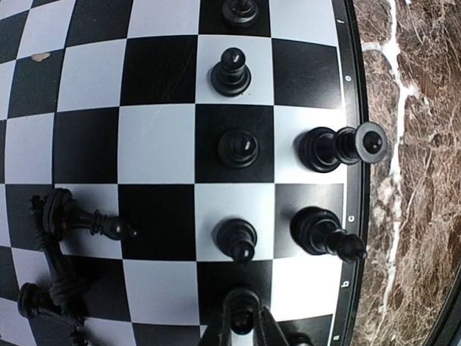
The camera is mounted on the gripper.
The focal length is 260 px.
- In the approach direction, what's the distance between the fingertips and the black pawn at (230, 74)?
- 3.0 cm or so.
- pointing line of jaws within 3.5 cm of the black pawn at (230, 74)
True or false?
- False.
